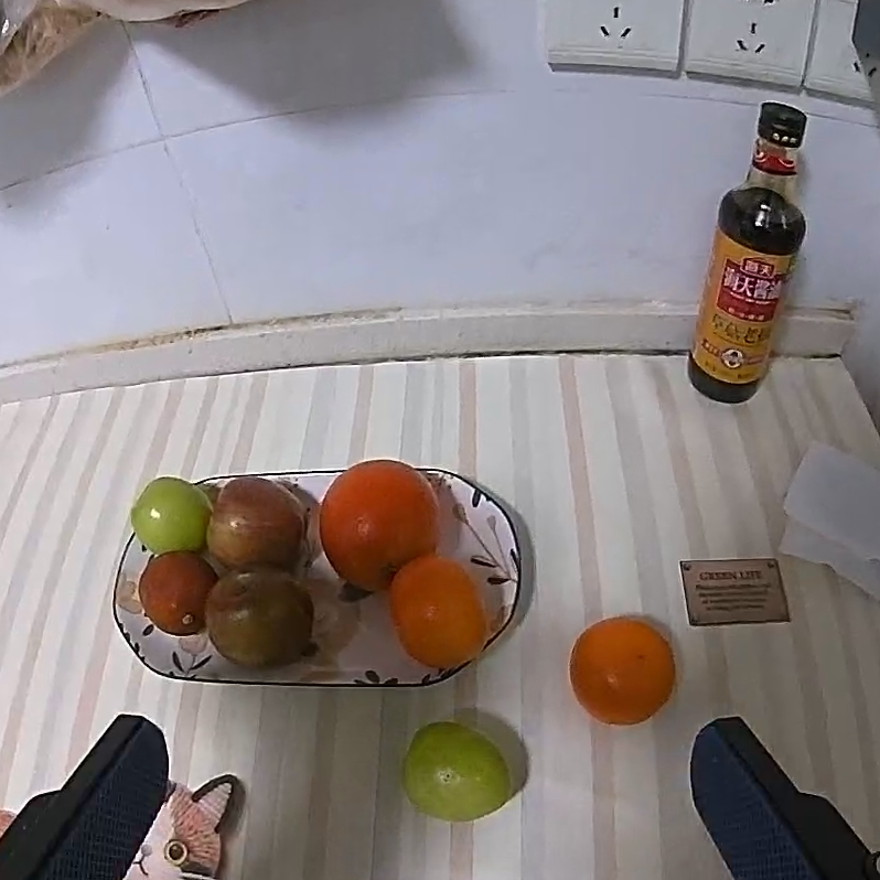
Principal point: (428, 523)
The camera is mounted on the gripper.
Operator: Estimate where the small brown card is relative to the camera in 3D, returning x, y, z in cm with axes x forward, y left, z up.
Robot: (42.2, -19.9, -3.9)
Operator: Write the position of the loose green apple relative to the camera as x, y, z, in cm, using the axes x forward, y left, z up.
Robot: (33.5, -1.3, -12.0)
